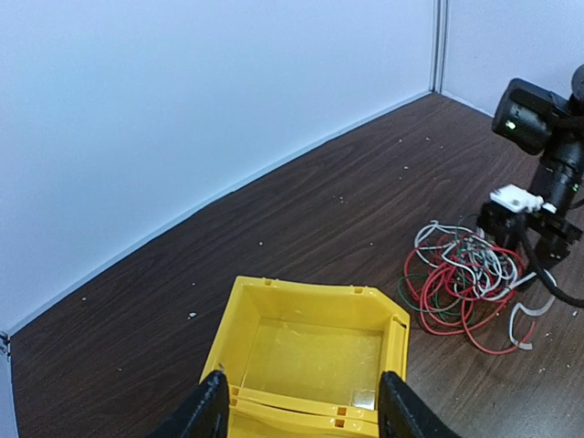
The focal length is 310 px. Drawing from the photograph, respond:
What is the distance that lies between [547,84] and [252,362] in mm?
778

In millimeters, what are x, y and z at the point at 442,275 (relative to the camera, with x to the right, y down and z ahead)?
(178, 58, 353)

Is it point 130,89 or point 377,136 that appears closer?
point 130,89

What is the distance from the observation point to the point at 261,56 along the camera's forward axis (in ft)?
1.45

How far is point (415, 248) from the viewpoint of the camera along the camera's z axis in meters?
0.39

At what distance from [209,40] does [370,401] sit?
0.51 m

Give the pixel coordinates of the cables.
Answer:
(461,284)

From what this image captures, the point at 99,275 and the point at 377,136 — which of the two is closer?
the point at 99,275

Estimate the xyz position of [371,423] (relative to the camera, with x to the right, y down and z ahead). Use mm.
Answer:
(57, 154, 204)

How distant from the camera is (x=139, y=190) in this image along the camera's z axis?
0.44 metres

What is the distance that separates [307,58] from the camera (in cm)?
49.0

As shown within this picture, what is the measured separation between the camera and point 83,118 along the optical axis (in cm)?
33.1

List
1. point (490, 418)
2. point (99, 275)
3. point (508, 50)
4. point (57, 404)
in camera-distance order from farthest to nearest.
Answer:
point (508, 50)
point (99, 275)
point (57, 404)
point (490, 418)

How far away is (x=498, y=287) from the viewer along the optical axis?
32.2 cm

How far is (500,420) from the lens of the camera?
0.23 meters

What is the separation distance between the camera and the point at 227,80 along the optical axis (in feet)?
1.43

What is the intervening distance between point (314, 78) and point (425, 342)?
0.47 m

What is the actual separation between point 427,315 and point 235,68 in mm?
442
